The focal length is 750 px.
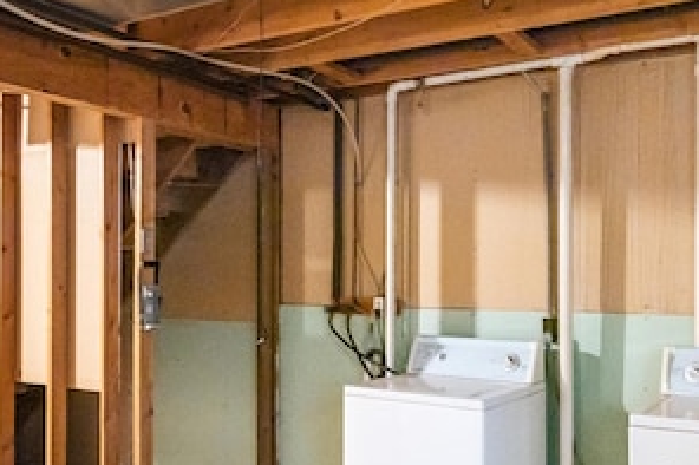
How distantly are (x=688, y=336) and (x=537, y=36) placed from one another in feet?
4.36

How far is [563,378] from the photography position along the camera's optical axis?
295cm

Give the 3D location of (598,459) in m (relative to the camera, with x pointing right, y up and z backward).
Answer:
(1.02, -0.93, -2.94)

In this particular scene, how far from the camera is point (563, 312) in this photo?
2970 millimetres

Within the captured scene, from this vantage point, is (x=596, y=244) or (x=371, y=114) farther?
(x=371, y=114)

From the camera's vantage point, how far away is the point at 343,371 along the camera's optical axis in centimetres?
368

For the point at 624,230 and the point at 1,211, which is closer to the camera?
the point at 624,230

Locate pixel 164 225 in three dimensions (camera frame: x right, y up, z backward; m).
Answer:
(-1.04, 0.03, -4.34)

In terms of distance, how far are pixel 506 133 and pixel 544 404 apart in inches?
46.6

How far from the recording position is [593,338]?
3.00 m

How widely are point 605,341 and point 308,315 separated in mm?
1520

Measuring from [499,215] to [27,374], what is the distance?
7.67ft

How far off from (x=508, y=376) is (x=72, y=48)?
2104 mm

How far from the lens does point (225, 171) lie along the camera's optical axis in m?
4.10

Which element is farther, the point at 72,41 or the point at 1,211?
the point at 1,211

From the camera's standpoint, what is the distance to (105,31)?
2.95 meters

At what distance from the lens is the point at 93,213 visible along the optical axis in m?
3.41

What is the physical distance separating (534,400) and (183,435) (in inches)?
86.2

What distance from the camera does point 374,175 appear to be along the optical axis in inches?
145

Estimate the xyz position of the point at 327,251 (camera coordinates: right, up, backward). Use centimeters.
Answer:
(-10, -10, -381)

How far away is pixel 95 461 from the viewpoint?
184 inches
